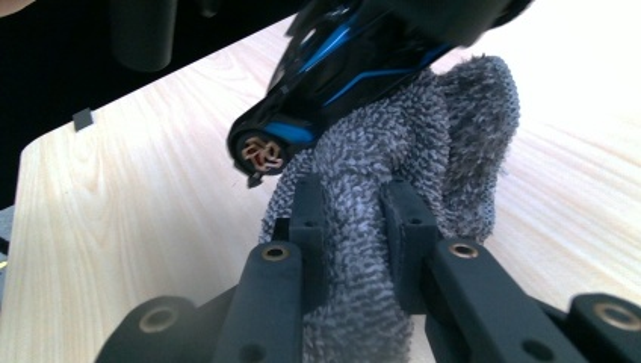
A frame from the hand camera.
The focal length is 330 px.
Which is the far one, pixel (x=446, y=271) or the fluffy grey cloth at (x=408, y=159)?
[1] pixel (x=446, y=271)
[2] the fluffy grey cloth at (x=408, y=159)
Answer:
2
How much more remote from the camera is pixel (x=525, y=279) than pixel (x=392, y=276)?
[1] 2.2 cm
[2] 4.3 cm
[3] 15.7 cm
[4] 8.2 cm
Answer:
4
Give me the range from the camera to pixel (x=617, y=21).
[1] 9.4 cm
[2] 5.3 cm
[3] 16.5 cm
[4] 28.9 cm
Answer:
4
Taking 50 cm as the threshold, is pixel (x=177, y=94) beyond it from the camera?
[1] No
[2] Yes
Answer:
1
